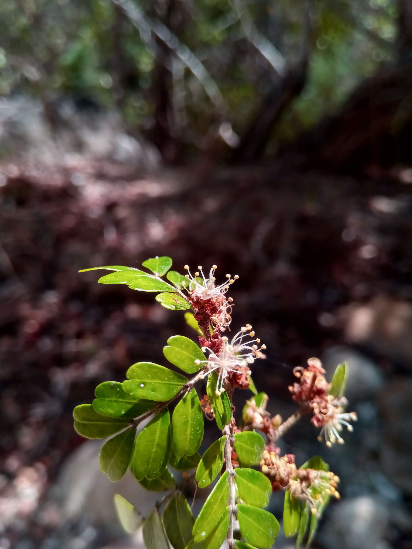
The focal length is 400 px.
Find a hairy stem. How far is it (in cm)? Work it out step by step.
Location: (287, 424)
Edges: (269, 440), (307, 408)
Size in pixels = √((307 - 269)² + (440 - 408)²) = 50 px
Actual size ≈ 1.4 cm
Depth = focal length × actual size / size in pixels = 400 × 1.4 / 50 = 11.2 cm
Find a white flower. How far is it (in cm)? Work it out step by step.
Location: (233, 356)
Edges: (208, 373), (254, 334)
Size in pixels = √((254 - 208)² + (373 - 334)²) = 60 px
Actual size ≈ 1.3 cm
Depth = focal length × actual size / size in pixels = 400 × 1.3 / 60 = 8.7 cm
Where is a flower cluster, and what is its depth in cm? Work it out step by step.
Location: (221, 321)
Edges: (199, 266), (243, 388)
Size in pixels = √((243 - 199)² + (388 - 266)²) = 130 px
Actual size ≈ 3.0 cm
Depth = focal length × actual size / size in pixels = 400 × 3.0 / 130 = 9.2 cm
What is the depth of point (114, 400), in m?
0.084
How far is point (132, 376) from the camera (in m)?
0.081
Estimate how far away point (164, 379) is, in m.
0.084
